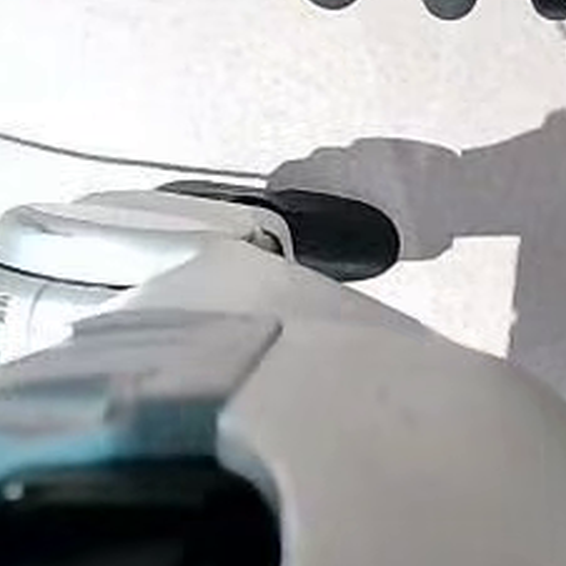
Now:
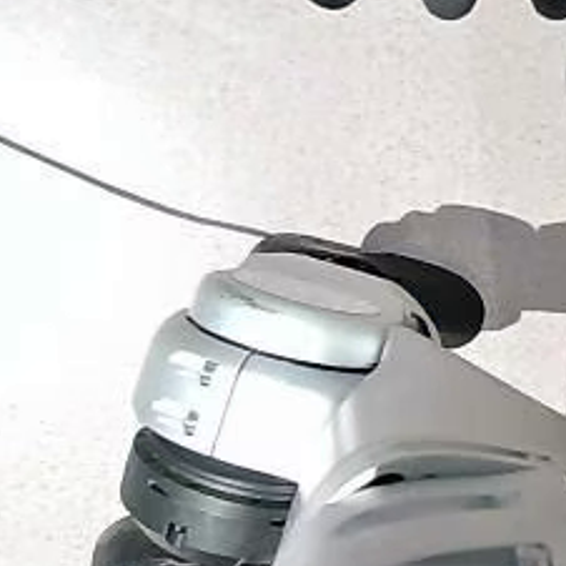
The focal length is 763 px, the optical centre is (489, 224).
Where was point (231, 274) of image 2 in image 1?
[38, 207]
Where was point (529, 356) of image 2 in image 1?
[459, 283]
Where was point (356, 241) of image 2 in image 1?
[263, 180]
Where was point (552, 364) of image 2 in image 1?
[486, 289]
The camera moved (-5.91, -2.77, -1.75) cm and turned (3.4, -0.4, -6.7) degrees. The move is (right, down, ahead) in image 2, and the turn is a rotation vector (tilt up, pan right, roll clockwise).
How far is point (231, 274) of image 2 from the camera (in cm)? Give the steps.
Same point in image 1: (38, 207)
Lens distortion: too large to triangulate
Depth ~ 29.1 cm
